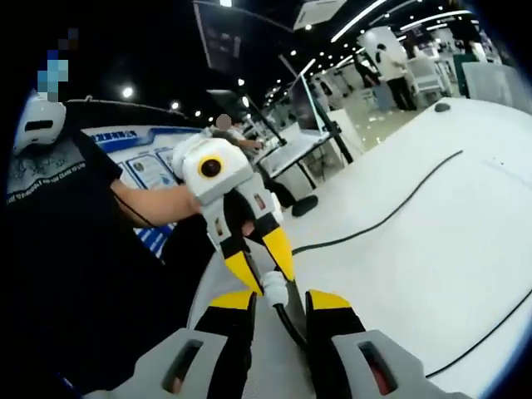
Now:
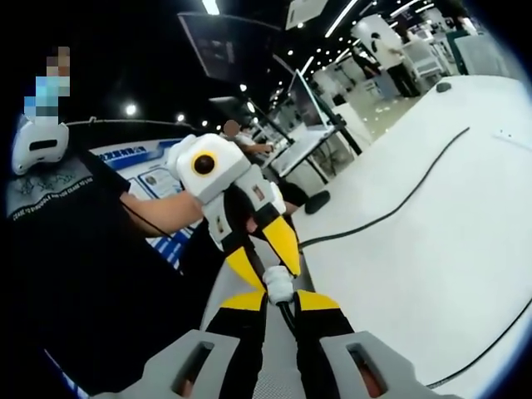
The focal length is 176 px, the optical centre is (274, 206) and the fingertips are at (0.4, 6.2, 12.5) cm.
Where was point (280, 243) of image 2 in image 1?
[278, 251]
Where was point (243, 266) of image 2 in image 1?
[241, 269]
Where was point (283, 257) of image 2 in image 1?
[280, 263]
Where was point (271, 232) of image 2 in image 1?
[270, 240]
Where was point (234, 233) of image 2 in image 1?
[233, 237]
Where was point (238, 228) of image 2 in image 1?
[237, 231]
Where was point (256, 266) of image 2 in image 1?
[253, 270]
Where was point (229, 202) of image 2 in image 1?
[228, 205]
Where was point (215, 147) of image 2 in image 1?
[223, 153]
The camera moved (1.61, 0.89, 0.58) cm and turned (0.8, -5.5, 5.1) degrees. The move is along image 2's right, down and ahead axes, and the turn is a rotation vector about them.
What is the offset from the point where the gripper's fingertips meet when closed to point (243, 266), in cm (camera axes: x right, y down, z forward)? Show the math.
Match in image 1: (241, 269)
Lens distortion: small
Without the rotation = (241, 269) rotated by (-0.8, 5.5, -5.1) degrees = (264, 273)
Parallax in x = 264 − 243 = 21 px
Pixels from centre = 264 − 274 = -10 px
Depth = (focal length × move right − pixels from centre × move ahead) ÷ parallax = (176 × 1.61 − (-10) × 0.58) ÷ 21 = (283.36 − (-5.8)) ÷ 21 = 289.16 ÷ 21 = 13.8 cm
Right of the camera ≈ -2.6 cm
Down from the camera ≈ 4.9 cm
From the fingertips = (right, down, depth) − fingertips = (-2.6, 4.9, 13.8) − (0.4, 6.2, 12.5) = (-3.0, -1.3, 1.3) cm
Between the fingers? maybe
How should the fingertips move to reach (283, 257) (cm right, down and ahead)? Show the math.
Match in image 1: (280, 263)
Lens distortion: small
Without the rotation = (280, 263) rotated by (-0.8, 5.5, -5.1) degrees = (302, 265)
Parallax in x = 302 − 283 = 19 px
Pixels from centre = 302 − 274 = 28 px
Depth = (focal length × move right − pixels from centre × move ahead) ÷ parallax = (176 × 1.61 − 28 × 0.58) ÷ 19 = (283.36 − 16.24) ÷ 19 = 267.12 ÷ 19 = 14.1 cm
Right of the camera = (x − centre x) × depth ÷ focal length = (283 − 274) × 14.1 ÷ 176 = 0.7 cm
Down from the camera = (y − centre y) × depth ÷ focal length = (257 − 206) × 14.1 ÷ 176 = 4.1 cm
From the fingertips = (right, down, depth) − fingertips = (0.7, 4.1, 14.1) − (0.4, 6.2, 12.5) = (0.3, -2.1, 1.6) cm
Between the fingers? no
